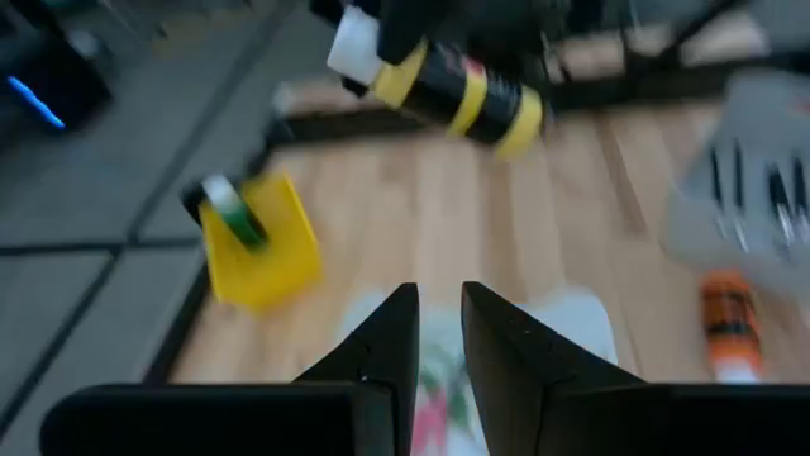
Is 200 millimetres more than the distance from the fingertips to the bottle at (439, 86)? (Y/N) Y
